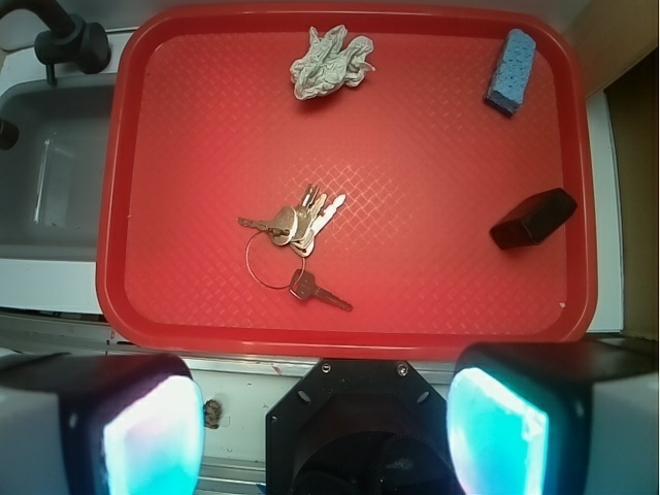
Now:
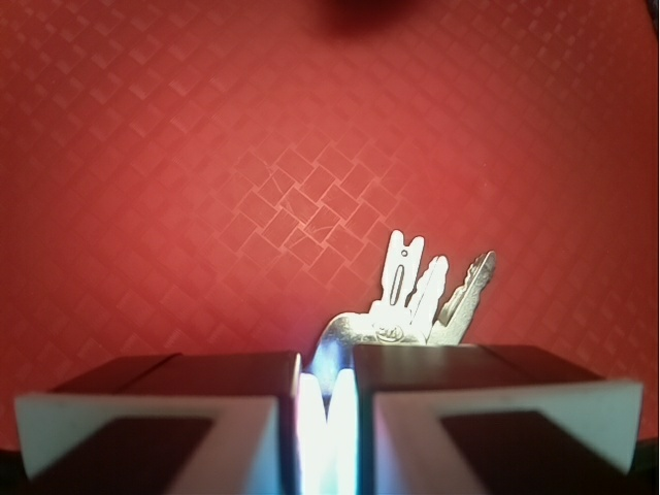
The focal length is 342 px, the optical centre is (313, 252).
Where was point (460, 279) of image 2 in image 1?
[331, 202]
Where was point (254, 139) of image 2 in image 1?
[268, 148]
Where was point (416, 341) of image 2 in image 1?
[310, 219]
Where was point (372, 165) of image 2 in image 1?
[306, 160]
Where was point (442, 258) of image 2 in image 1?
[325, 194]
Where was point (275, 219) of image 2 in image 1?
[271, 175]
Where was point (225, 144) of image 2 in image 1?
[258, 149]
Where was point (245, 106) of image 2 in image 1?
[267, 137]
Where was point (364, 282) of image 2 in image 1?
[297, 199]
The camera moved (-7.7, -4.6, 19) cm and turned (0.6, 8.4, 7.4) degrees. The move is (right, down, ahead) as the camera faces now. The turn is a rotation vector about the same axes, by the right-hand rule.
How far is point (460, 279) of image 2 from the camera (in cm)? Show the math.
Same point in image 1: (331, 202)
Lens distortion: small
With the camera's turn undone = (331, 202) rotated by (-0.6, -8.4, -7.4) degrees = (275, 207)
Parallax in x = 275 - 460 = -185 px
Pixels from centre = 275 - 313 = -38 px
Depth = (focal length × move right - pixels from centre × move ahead) / parallax = (342 × (-7.7) - (-38) × 19) / (-185) = (-2633.4 - (-722)) / (-185) = -1911.4 / (-185) = 10.3 cm
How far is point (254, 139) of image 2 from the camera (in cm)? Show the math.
Same point in image 1: (268, 148)
Lens distortion: small
With the camera's turn undone = (268, 148) rotated by (-0.6, -8.4, -7.4) degrees = (203, 159)
Parallax in x = 203 - 254 = -51 px
Pixels from centre = 203 - 313 = -110 px
Depth = (focal length × move right - pixels from centre × move ahead) / parallax = (342 × (-7.7) - (-110) × 19) / (-51) = (-2633.4 - (-2090)) / (-51) = -543.4 / (-51) = 10.7 cm
